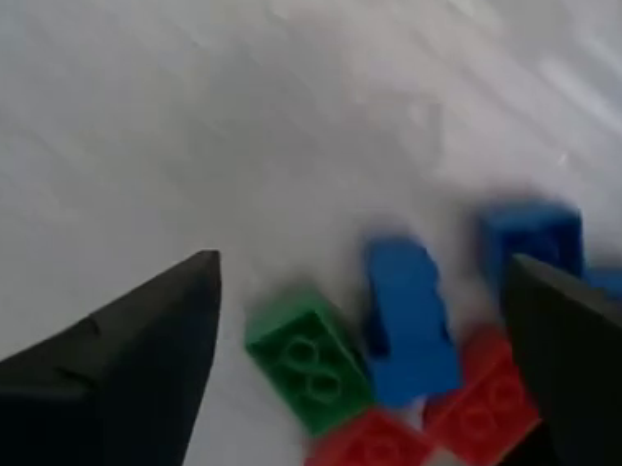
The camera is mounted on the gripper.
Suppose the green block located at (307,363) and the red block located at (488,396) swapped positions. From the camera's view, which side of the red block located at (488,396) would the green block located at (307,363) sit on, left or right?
right
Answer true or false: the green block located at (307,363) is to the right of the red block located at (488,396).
false
